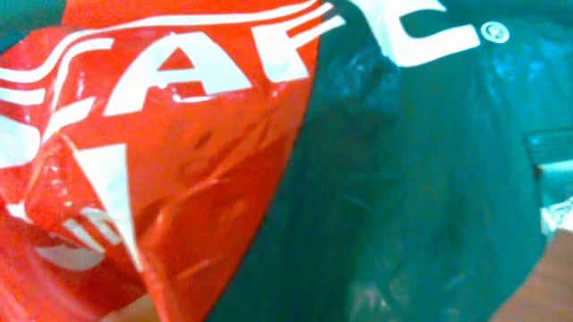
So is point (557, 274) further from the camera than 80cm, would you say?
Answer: no
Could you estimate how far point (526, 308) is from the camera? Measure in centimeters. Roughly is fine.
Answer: 44
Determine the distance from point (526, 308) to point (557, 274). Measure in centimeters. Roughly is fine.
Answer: 8
